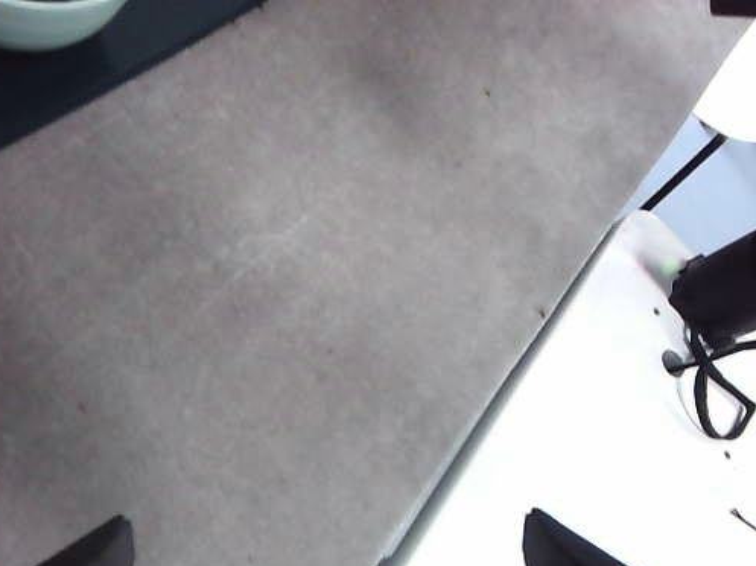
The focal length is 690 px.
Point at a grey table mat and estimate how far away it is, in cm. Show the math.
Location: (289, 305)
Opposite edges: (8, 149), (449, 452)
Size in the image = √((449 - 8)² + (452 - 149)²) = 535 px
Real size ≈ 26.0 cm
Depth = focal length · real size / size in the image = 690 · 26.0 / 535 = 33.5 cm
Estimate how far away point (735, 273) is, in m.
0.446
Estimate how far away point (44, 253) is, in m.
0.306
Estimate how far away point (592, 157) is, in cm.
50.7
